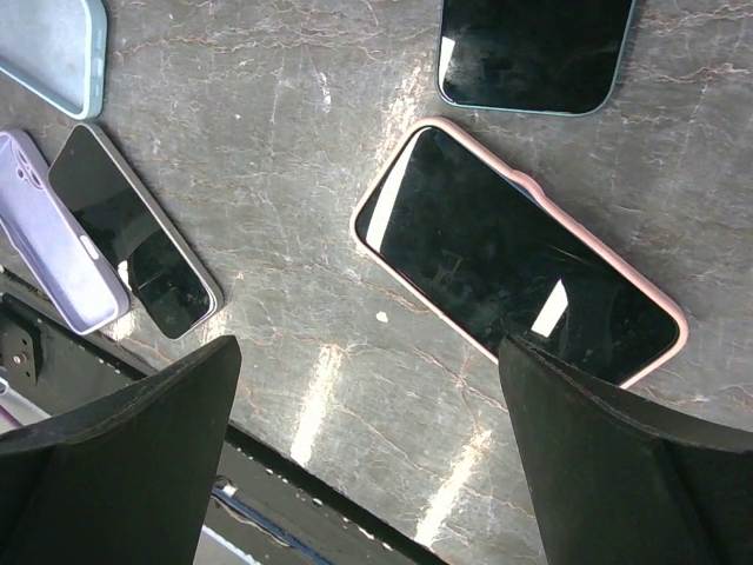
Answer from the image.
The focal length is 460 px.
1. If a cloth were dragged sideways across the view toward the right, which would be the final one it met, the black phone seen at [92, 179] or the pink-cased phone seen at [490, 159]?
The pink-cased phone.
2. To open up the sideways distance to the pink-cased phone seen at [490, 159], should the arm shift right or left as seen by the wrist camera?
Left.
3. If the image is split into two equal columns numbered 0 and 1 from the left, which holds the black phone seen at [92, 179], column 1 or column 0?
Column 0.
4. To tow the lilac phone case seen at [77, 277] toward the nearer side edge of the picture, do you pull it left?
Yes.
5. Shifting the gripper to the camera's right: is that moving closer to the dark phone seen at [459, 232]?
Yes.
